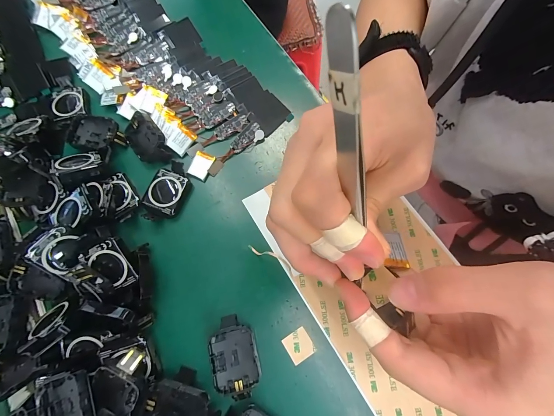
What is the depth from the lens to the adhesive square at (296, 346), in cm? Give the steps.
Edge pixels: (290, 333), (306, 358)
True size parallel to the image plane ≈ 2.3 cm
Size in the image = sqrt((306 - 290)^2 + (358 - 333)^2) = 30 px
Focal length ≈ 260 px
Depth = focal length * true size / size in the image = 260 * 2.3 / 30 = 19.9 cm
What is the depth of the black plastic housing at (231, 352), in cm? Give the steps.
Edge pixels: (227, 315), (240, 399)
True size parallel to the image plane ≈ 6.2 cm
Size in the image = sqrt((240 - 227)^2 + (399 - 315)^2) = 85 px
Depth = focal length * true size / size in the image = 260 * 6.2 / 85 = 19.0 cm
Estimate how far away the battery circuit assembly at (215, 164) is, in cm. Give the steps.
Edge pixels: (190, 175), (258, 124)
True size parallel to the image plane ≈ 8.0 cm
Size in the image = sqrt((258 - 190)^2 + (175 - 124)^2) = 85 px
Depth = focal length * true size / size in the image = 260 * 8.0 / 85 = 24.5 cm
